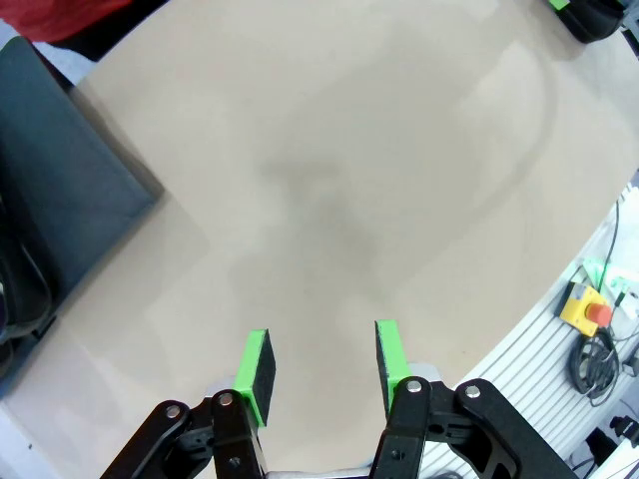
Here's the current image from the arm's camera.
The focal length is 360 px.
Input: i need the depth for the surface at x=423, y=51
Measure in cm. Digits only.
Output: 37.7
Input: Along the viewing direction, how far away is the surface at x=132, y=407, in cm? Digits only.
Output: 38.4
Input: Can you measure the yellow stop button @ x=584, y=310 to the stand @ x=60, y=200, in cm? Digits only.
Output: 76.8
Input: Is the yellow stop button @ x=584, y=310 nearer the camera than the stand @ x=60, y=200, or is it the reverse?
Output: stand
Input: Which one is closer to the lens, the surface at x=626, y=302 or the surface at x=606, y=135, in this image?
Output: surface at x=606, y=135
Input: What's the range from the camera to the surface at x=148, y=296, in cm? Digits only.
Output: 37.5
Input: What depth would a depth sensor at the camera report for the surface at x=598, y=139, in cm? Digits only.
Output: 40.6
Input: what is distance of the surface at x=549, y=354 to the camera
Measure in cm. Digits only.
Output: 57.6
